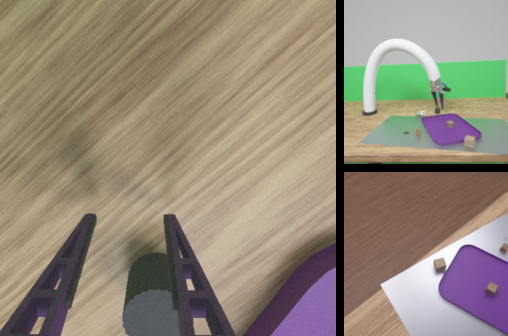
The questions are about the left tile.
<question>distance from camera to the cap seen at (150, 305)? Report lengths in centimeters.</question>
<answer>10.7 centimeters</answer>
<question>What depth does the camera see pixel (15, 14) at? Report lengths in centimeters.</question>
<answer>9.2 centimeters</answer>
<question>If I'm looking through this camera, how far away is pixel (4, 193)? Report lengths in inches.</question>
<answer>4.5 inches</answer>
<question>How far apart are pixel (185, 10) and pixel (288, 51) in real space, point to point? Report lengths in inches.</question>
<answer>2.1 inches</answer>
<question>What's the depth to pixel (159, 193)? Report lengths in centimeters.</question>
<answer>12.2 centimeters</answer>
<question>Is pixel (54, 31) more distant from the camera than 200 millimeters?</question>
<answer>no</answer>
